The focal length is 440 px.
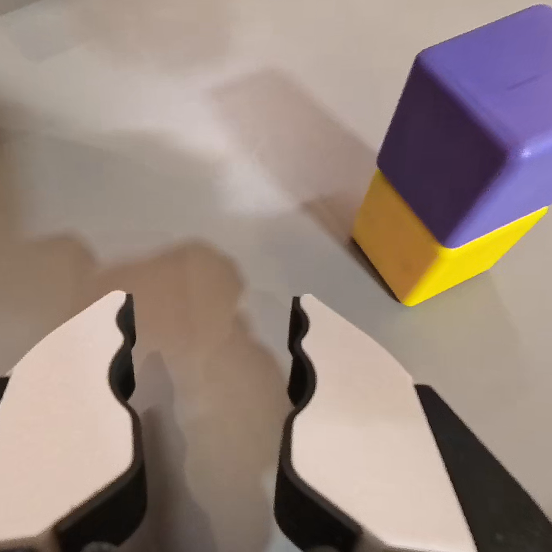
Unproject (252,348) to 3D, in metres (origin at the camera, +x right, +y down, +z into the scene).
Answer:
(-0.011, 0.030, 0.172)

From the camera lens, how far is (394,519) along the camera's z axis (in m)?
0.066

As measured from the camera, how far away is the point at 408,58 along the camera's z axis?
256 mm

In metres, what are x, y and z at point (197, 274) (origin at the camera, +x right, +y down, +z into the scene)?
(-0.035, 0.001, 0.186)

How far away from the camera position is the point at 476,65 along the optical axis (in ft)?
0.407

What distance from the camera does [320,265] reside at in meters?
0.192

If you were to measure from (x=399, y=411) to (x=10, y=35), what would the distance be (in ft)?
0.984

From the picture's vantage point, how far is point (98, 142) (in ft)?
0.719

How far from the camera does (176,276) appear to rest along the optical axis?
18.5 centimetres

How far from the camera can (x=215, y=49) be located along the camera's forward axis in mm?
255

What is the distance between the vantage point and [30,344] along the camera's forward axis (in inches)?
6.50

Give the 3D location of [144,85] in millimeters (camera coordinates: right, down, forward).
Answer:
(-73, -101, 240)

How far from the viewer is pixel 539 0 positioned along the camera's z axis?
0.924 feet
